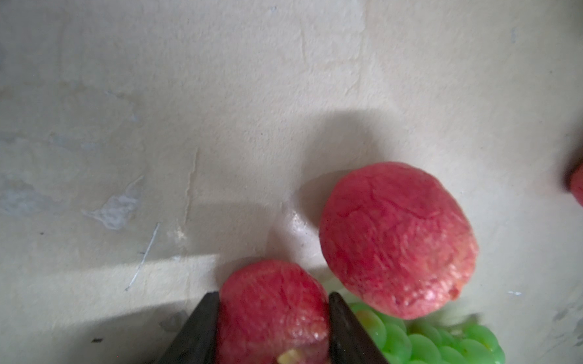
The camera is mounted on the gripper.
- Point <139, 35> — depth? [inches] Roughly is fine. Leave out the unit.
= 3
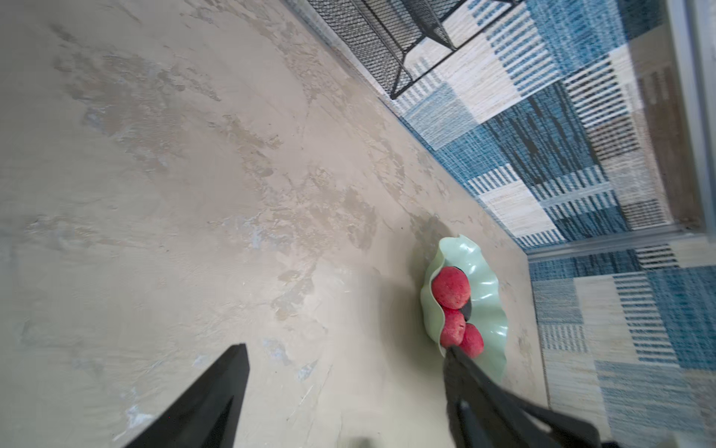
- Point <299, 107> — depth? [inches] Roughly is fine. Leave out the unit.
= 14
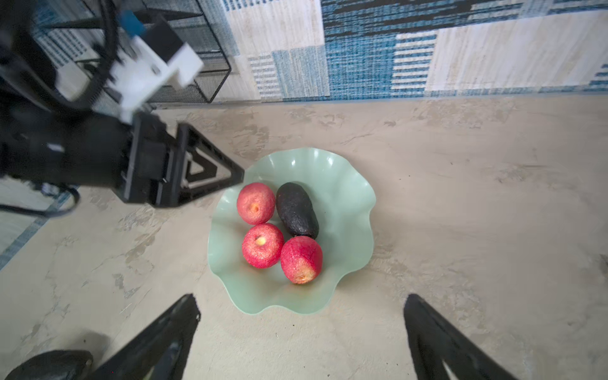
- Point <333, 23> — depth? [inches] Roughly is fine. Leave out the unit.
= 17
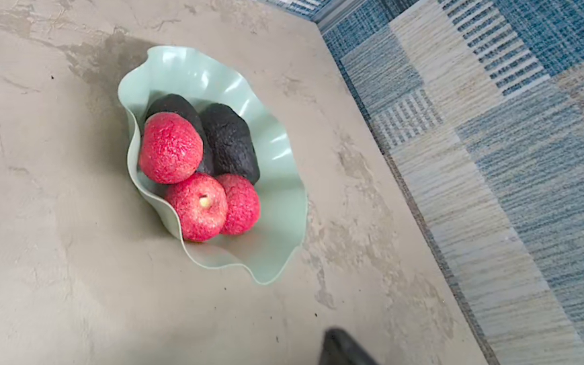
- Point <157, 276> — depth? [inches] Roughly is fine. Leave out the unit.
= 16
